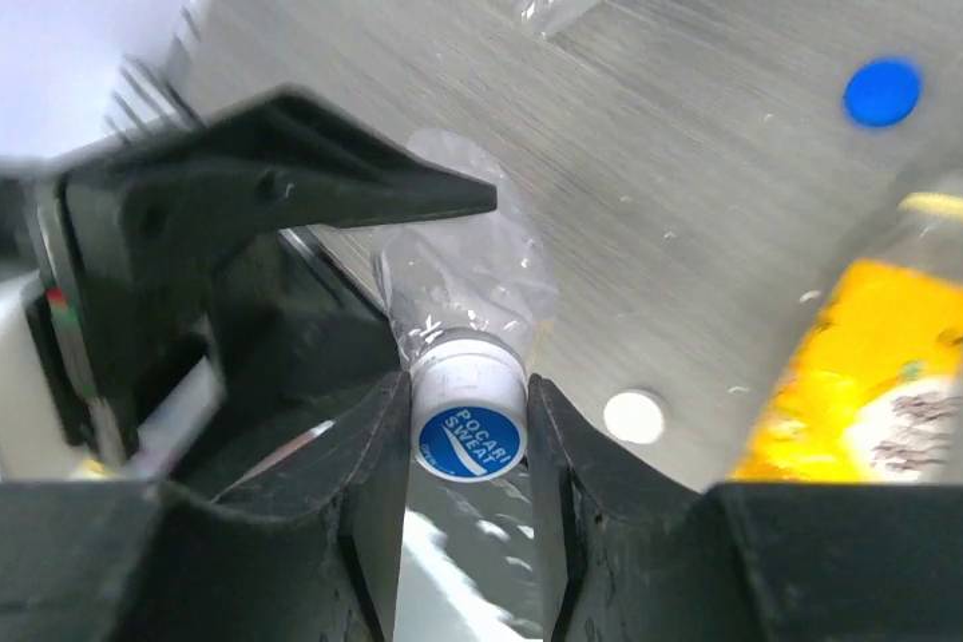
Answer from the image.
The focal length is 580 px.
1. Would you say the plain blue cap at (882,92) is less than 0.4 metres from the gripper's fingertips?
yes
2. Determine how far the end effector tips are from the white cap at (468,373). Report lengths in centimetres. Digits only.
1.2
